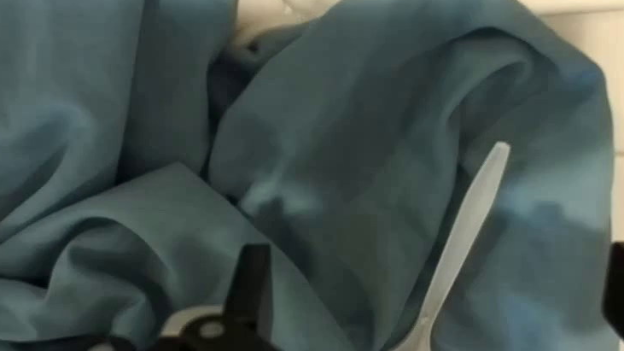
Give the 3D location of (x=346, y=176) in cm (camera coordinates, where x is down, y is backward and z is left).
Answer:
(0.0, -23.8, -1.3)

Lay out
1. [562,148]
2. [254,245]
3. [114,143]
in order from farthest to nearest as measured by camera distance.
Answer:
[562,148]
[114,143]
[254,245]

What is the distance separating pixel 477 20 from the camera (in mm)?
208

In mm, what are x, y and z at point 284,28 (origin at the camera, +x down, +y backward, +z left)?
(-53, -225, 10)

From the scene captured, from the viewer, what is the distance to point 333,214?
23.9 centimetres

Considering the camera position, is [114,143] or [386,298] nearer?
[114,143]

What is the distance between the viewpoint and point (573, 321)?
0.741 ft

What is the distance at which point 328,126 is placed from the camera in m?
0.21

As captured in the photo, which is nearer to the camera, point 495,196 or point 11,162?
point 11,162

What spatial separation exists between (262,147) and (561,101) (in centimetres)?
10.6

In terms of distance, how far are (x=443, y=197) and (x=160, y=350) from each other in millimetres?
149

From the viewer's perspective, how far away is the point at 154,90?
0.660 feet

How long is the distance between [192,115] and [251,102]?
2.0 cm

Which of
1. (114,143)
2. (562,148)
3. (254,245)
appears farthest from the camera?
(562,148)

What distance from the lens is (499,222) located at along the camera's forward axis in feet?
0.76

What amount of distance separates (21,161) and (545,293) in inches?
7.24

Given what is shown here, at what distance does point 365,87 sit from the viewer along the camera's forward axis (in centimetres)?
21.6

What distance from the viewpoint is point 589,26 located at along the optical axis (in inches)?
9.65

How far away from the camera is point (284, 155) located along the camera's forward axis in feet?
0.69

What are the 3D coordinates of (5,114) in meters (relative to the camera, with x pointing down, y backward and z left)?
(-0.018, -0.188, 0.091)

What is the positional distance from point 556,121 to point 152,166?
0.14 meters

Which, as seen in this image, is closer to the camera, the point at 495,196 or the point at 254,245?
the point at 254,245

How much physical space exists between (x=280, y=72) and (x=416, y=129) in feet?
0.20
